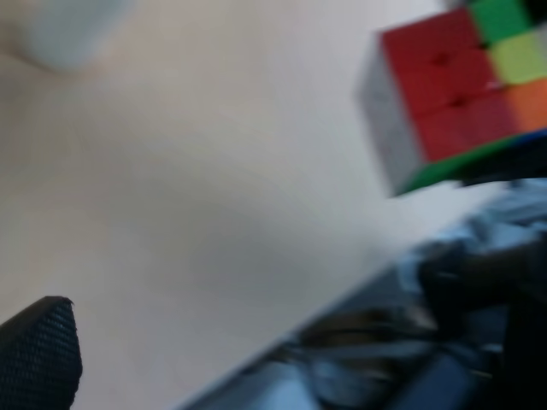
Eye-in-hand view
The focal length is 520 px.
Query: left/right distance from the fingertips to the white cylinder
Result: 14.1 centimetres to the left
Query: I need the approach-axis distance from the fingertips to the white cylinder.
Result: 27.6 centimetres
